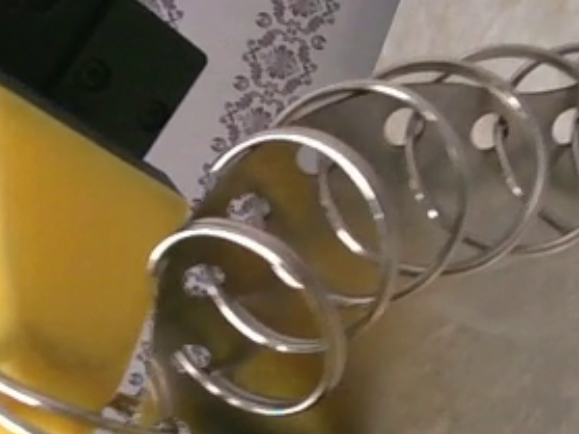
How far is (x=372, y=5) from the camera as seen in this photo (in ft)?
2.525

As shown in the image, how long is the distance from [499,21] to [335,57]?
0.774 feet

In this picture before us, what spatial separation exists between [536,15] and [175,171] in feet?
1.183

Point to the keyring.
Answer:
(577, 148)

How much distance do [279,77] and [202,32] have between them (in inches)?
3.24

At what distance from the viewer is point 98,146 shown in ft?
0.351

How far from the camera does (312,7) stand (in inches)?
29.68

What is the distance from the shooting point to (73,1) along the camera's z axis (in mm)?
159

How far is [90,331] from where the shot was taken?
0.095 m

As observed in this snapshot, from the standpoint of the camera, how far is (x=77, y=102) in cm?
16.3

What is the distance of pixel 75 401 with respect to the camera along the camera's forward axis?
0.091 m

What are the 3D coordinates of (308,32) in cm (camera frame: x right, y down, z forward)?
(1.8, -17.1, 75.8)

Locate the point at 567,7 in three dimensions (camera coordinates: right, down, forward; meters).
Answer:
(0.169, -0.127, 0.492)

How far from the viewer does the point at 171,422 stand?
103 millimetres
